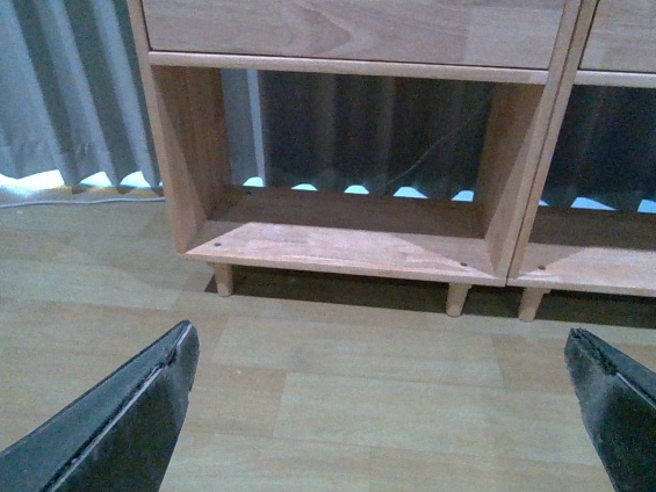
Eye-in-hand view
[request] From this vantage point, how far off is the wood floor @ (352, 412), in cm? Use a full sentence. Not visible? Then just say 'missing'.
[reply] The estimated depth of the wood floor @ (352, 412) from the camera is 70.4 cm.
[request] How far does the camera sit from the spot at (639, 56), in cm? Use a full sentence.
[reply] The photo places the spot at (639, 56) at a depth of 59.9 cm.
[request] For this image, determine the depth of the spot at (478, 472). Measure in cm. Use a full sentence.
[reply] The spot at (478, 472) appears at a camera distance of 62.5 cm.
